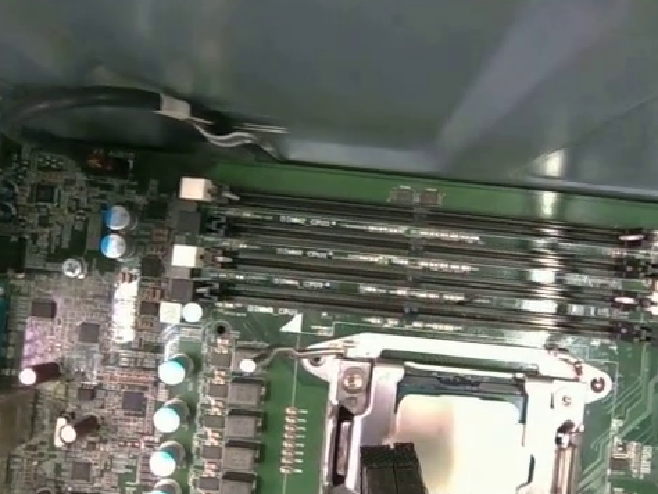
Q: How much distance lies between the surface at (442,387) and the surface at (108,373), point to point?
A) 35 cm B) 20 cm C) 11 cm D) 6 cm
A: C
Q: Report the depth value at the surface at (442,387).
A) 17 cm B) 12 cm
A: A
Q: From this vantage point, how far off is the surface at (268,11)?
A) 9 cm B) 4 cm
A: A
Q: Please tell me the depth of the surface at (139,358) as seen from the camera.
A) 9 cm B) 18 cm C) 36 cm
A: B
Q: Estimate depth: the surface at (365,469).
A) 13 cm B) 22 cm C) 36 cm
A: A
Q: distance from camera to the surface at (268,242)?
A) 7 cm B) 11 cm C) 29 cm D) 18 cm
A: D
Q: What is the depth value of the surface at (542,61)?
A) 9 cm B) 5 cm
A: A
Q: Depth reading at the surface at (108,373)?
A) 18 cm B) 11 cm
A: A
